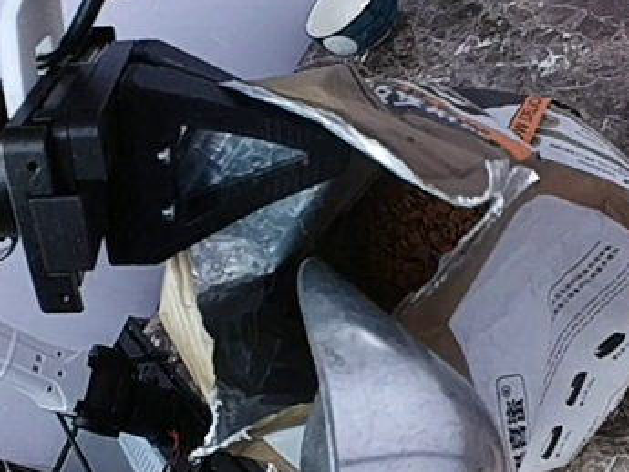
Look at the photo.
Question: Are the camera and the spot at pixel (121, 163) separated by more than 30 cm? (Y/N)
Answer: N

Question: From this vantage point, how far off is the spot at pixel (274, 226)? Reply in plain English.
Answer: Seen from the camera, the spot at pixel (274, 226) lies at a depth of 23.0 cm.

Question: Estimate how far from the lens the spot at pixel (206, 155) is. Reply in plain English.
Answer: The spot at pixel (206, 155) lies at roughly 21.2 cm from the camera.

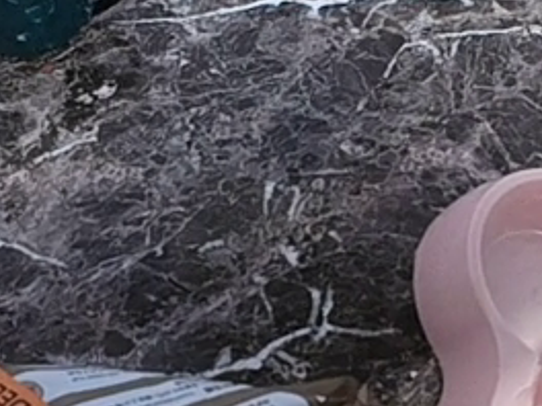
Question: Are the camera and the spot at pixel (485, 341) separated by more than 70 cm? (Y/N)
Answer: N

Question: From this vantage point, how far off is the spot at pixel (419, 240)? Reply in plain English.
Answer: Seen from the camera, the spot at pixel (419, 240) lies at a depth of 43.4 cm.

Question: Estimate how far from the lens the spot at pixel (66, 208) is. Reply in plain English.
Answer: The spot at pixel (66, 208) lies at roughly 41.0 cm from the camera.

